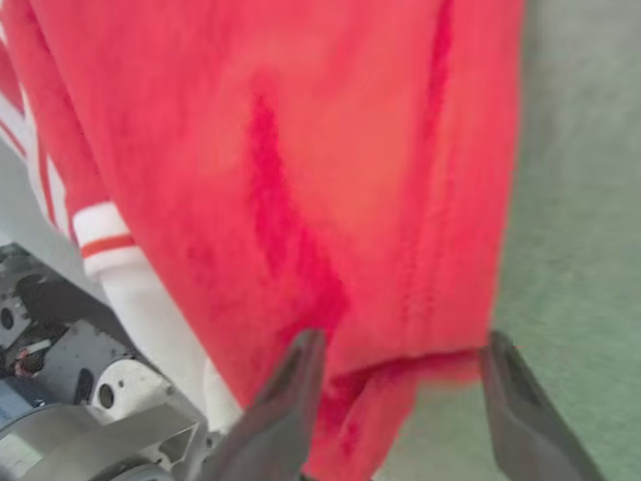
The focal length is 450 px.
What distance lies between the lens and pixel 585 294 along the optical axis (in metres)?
0.11

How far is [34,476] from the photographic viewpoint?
0.31m

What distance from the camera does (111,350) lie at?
1.421 ft

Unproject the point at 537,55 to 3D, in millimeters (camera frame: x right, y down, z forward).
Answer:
(56, -48, 116)

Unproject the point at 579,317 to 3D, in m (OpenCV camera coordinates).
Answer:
(0.066, 0.019, 0.106)

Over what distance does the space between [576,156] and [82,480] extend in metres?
0.35

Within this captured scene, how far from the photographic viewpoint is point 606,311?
0.10m

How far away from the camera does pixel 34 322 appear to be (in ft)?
1.55

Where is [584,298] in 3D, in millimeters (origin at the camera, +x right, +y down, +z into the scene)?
(67, 14, 106)

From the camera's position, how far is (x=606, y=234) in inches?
4.13

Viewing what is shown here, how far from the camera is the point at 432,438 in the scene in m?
0.13

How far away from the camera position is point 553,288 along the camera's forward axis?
4.34 inches

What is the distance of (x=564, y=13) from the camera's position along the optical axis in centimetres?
11.3

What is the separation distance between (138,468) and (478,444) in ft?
0.96

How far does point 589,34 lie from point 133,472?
0.37m
